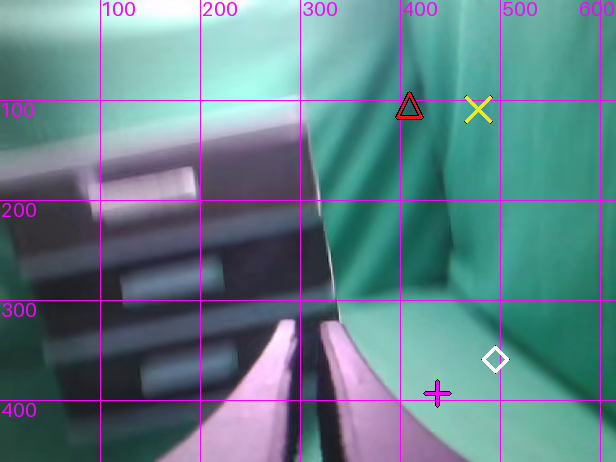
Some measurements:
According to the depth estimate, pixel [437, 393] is 0.528 meters from the camera.
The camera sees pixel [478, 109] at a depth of 0.541 meters.
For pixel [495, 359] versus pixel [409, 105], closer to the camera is pixel [495, 359].
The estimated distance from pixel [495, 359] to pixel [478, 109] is 0.295 meters.
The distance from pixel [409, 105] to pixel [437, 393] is 0.388 meters.
